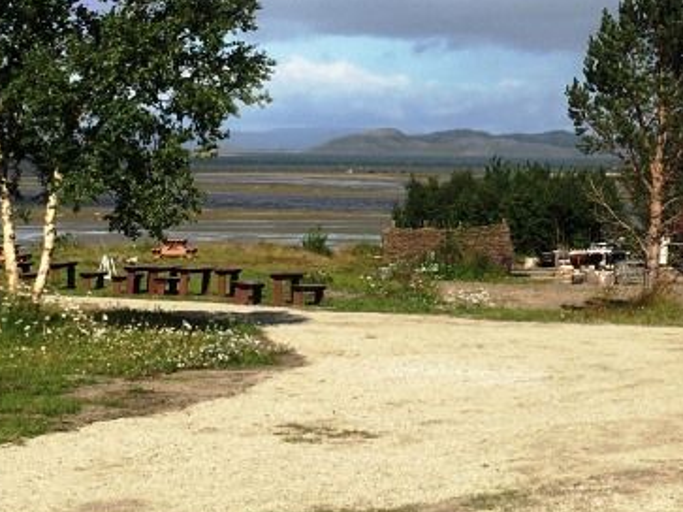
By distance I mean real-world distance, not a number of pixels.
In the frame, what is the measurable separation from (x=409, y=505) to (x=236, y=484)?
158cm

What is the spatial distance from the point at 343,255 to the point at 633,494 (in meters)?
36.5

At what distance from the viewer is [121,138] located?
19.9 m

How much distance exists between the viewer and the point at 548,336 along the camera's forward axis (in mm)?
23199

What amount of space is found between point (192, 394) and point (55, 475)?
482 cm

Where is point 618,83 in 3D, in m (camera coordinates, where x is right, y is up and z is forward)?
(8.70, 5.45, 38.07)

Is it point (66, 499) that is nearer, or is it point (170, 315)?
point (66, 499)

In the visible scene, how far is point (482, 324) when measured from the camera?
25428mm

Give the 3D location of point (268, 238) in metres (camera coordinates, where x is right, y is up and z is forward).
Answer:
(-4.13, 1.02, 67.25)

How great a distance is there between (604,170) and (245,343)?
32369 millimetres

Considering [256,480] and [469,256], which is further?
[469,256]

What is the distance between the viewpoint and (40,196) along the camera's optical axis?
820 inches

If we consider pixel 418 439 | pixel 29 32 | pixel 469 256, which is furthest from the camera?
pixel 469 256

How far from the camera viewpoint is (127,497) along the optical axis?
9832 mm

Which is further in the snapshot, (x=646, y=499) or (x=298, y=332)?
(x=298, y=332)

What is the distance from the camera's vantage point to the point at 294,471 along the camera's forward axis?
10942 mm

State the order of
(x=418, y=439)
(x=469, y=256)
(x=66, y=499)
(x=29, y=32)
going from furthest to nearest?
(x=469, y=256) > (x=29, y=32) > (x=418, y=439) > (x=66, y=499)

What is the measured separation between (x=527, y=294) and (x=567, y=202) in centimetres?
1623

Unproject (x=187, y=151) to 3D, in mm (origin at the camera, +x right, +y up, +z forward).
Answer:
(-2661, 1798, 20491)

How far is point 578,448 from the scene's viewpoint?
476 inches

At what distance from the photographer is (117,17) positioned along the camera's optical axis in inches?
788

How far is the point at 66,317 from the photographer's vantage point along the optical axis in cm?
2084

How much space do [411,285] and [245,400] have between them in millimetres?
18886
